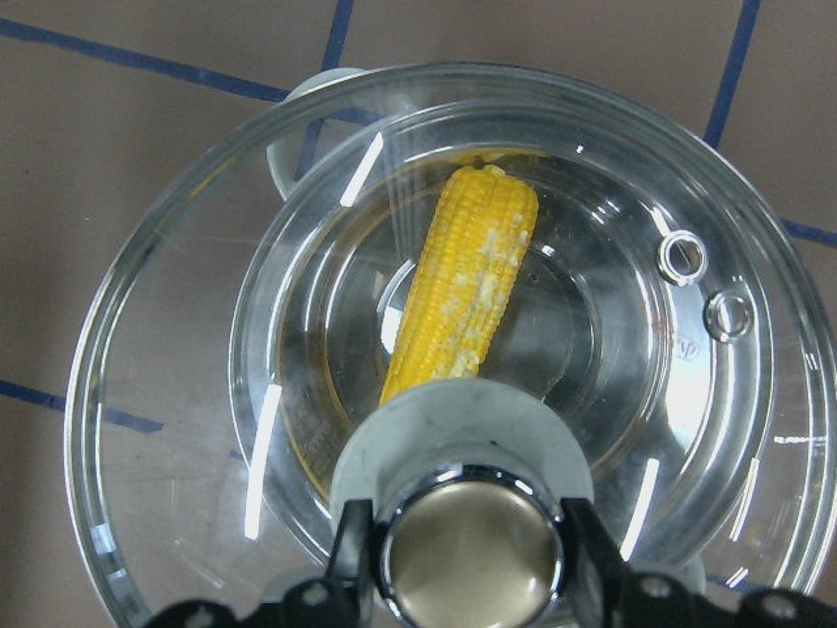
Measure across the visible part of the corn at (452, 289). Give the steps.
Real size ≈ 4.9 cm
Edge pixels: (414, 277), (507, 307)
Size in the image = √((507 - 414)² + (307 - 277)²) = 98 px
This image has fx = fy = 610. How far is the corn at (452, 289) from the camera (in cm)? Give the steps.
Distance from the camera = focal length · real size / size in the image = 610 · 4.9 / 98 = 30.5 cm
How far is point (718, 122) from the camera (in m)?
0.372
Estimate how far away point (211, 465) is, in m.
0.371
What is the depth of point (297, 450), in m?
0.282
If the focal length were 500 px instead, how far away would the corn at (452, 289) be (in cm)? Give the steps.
Distance from the camera = focal length · real size / size in the image = 500 · 4.9 / 98 = 25.0 cm
